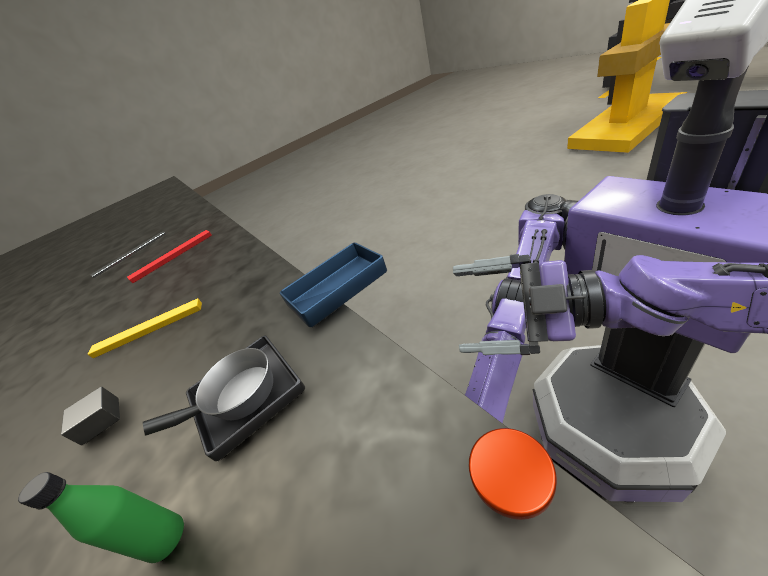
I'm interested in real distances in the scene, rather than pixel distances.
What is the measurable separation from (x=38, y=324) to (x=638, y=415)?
1.93m

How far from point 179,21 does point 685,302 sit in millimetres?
6979

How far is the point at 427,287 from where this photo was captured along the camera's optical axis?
2.13 metres

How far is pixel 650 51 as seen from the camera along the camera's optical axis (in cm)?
251.6

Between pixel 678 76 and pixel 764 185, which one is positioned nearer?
pixel 678 76

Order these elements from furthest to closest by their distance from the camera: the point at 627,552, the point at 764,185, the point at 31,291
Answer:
the point at 31,291 > the point at 764,185 > the point at 627,552

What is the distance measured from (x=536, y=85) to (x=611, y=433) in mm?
5449

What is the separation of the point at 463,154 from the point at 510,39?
172.48 inches

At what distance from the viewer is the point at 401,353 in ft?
1.84

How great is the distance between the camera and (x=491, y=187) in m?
2.90

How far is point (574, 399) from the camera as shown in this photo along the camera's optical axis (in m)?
1.11

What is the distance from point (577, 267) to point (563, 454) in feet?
2.29

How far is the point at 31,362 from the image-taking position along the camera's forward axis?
2.893 feet

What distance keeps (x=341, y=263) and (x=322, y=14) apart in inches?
289.03

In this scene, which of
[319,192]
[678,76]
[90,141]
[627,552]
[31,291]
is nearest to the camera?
[627,552]

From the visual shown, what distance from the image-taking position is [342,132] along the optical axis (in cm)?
598.8

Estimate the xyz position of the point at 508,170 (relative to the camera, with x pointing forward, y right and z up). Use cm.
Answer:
(305.8, 116.9, 110.3)

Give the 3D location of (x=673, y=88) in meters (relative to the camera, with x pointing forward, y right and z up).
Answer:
(3.442, 3.058, 2.107)

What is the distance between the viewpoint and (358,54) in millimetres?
6731

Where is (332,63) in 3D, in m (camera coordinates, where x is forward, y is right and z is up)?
(6.481, -1.024, 4.465)

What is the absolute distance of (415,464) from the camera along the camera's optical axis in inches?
16.56

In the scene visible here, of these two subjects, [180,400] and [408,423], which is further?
[180,400]

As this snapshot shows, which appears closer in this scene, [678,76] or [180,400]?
[678,76]
